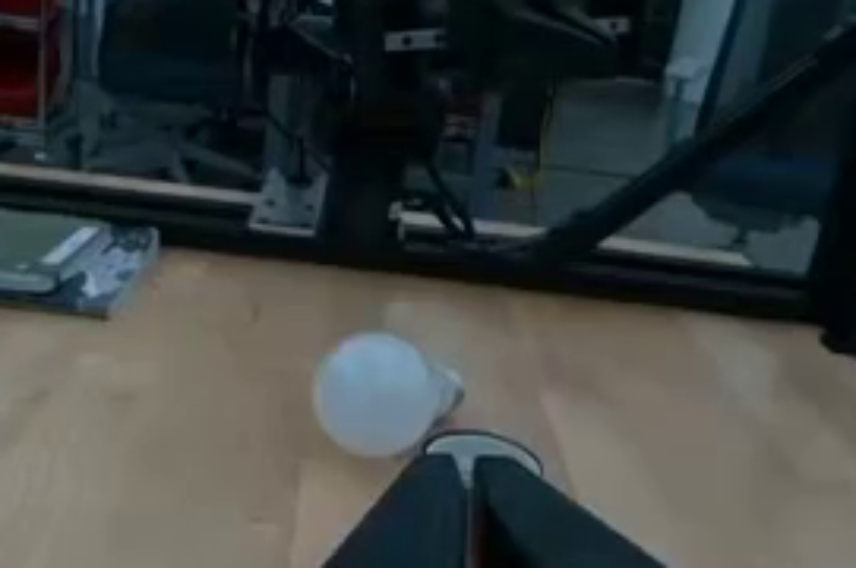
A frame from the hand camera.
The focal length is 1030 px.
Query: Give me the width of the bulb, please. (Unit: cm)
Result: Roughly 5.6 centimetres.
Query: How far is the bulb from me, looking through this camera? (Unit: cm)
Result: Roughly 46.0 centimetres.
